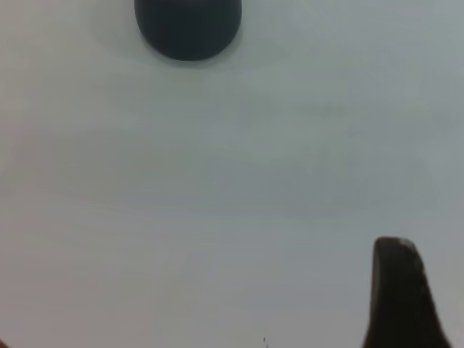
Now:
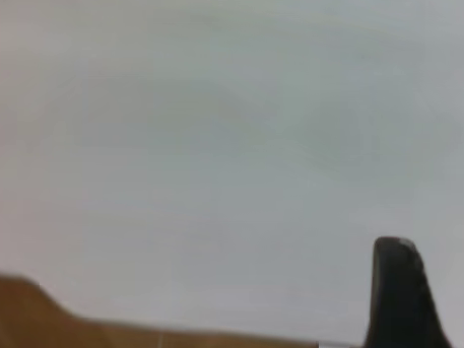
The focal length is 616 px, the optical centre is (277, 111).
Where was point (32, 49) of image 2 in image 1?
[0, 105]
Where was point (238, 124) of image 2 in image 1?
[206, 176]
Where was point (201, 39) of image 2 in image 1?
[169, 93]
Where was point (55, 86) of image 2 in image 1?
[22, 142]
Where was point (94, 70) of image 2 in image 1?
[62, 125]
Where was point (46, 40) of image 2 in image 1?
[14, 96]
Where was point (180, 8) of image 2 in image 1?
[149, 64]
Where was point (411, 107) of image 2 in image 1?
[375, 157]
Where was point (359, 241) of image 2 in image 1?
[328, 291]
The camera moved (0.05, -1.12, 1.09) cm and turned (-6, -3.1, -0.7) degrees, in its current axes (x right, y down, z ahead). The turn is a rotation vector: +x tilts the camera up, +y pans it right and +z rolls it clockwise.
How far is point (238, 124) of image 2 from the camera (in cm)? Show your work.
In image 1: (206, 176)
Lens distortion: small
With the camera's turn undone = (206, 176) rotated by (6, 3.1, 0.7) degrees = (240, 110)
Disparity in y = 110 − 124 = -14 px
Pixels from centre = 110 − 111 = -1 px
Depth = (focal length × move down − pixels from centre × move ahead) ÷ disparity = (616 × (-1.12) − (-1) × 1.09) ÷ (-14) = (-689.92 − (-1.09)) ÷ (-14) = -688.83 ÷ (-14) = 49.2 cm
